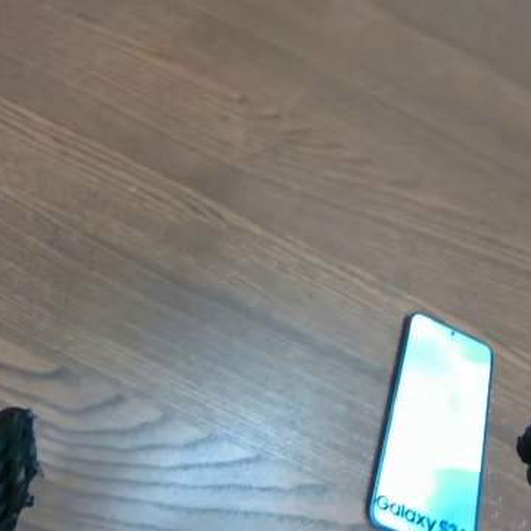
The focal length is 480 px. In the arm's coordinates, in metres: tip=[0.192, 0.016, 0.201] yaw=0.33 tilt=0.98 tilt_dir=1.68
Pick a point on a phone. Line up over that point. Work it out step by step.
Phone: at (428, 484)
Where the gripper would land: (147, 490)
Offset right in the picture ≈ 0.180 m
Offset up in the picture ≈ 0.007 m
Picture right, in the arm's axes = (cos(yaw), sin(yaw)) = (cos(0.33), sin(0.33)) = (0.946, 0.324)
Picture up, in the arm's axes = (-sin(yaw), cos(yaw)) = (-0.324, 0.946)
Move = offset right × picture right + offset up × picture up = 0.180 × (0.946, 0.324) + 0.007 × (-0.324, 0.946) = (0.168, 0.065) m
Goal = tip + move = (0.192, 0.016) + (0.168, 0.065) = (0.360, 0.081) m
Length of the move = √(0.168² + 0.065²) = 0.180 m
Lined up to begin with (within 0.02 m)? 0.180 ≥ 0.02, so no
